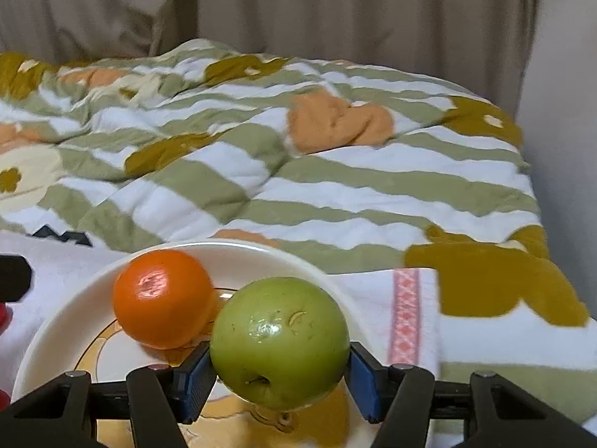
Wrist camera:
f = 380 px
To grasp the green apple seen at (279, 340), the gripper must open about 4.6 cm.
The cream plate is at a depth of 21.3 cm.
The z-distance from the camera to the green apple seen at (279, 340) is 11.5 cm.
The distance between the lens and the orange seen at (163, 298) is 19.3 cm.
